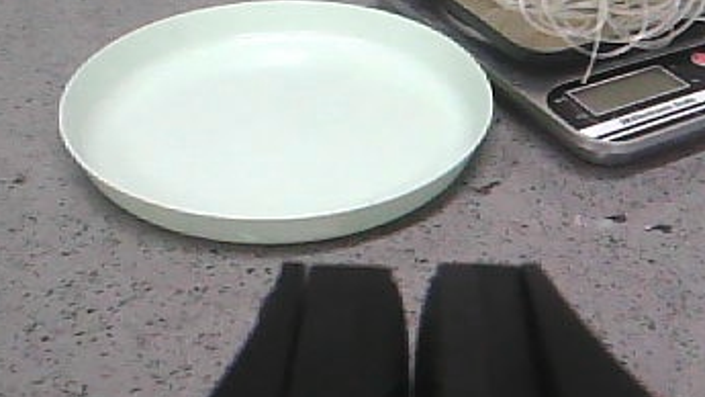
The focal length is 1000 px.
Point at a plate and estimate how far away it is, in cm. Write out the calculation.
Position in the image: (254, 123)
Edges: (60, 121), (489, 121)
Size in pixels = 489 - 60 = 429 px
True size: about 17.9 cm
Distance = focal length * true size / size in pixels = 1000 * 17.9 / 429 = 41.7 cm
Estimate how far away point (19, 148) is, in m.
0.430
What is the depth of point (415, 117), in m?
0.454
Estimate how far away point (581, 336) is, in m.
0.096
